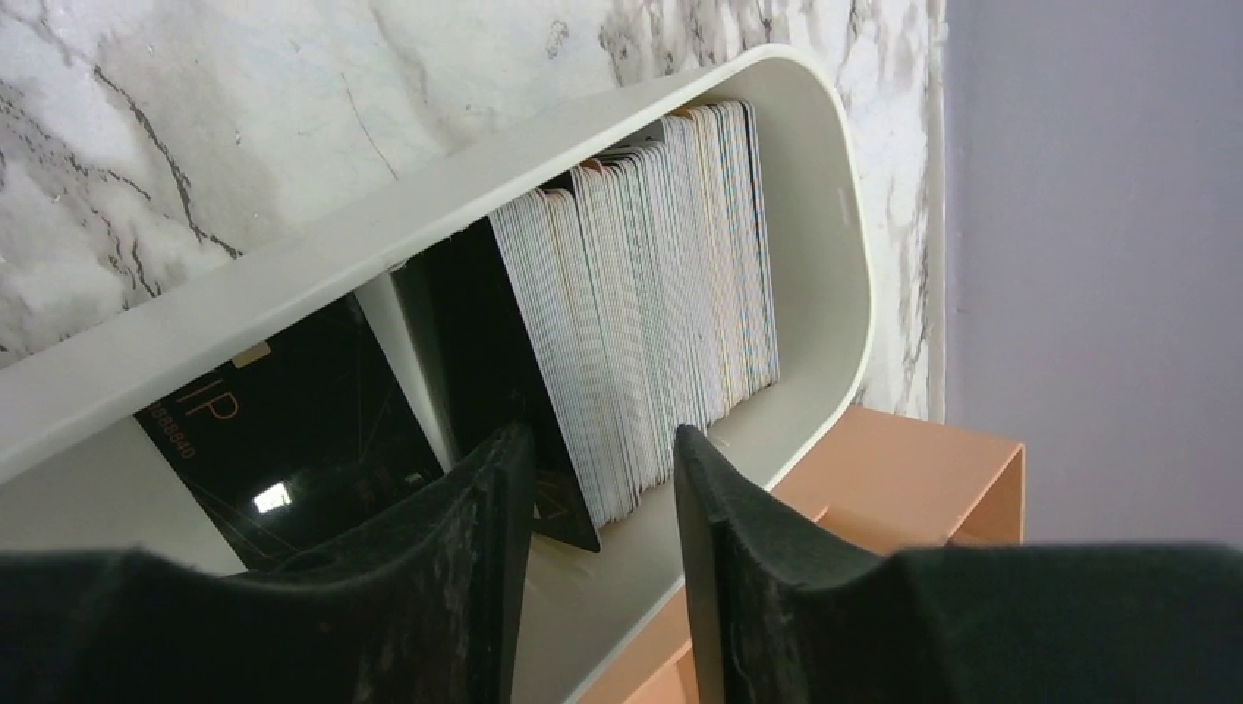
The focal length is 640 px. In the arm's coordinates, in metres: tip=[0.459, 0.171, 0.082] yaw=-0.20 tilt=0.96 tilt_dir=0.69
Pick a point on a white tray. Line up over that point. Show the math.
White tray: at (765, 79)
Where the gripper would land: (590, 432)
Offset right in the picture ≈ 0.044 m
Offset up in the picture ≈ 0.083 m
Picture right, in the arm's axes = (cos(yaw), sin(yaw)) = (cos(-0.20), sin(-0.20)) = (0.980, -0.199)
Picture up, in the arm's axes = (-sin(yaw), cos(yaw)) = (0.199, 0.980)
Move = offset right · picture right + offset up · picture up = 0.044 · (0.980, -0.199) + 0.083 · (0.199, 0.980) = (0.060, 0.073) m
New position = tip + move = (0.459, 0.171) + (0.060, 0.073) = (0.519, 0.244) m
Length of the move = √(0.060² + 0.073²) = 0.094 m
Lined up already (within 0.02 m)? 0.094 ≥ 0.02, so no
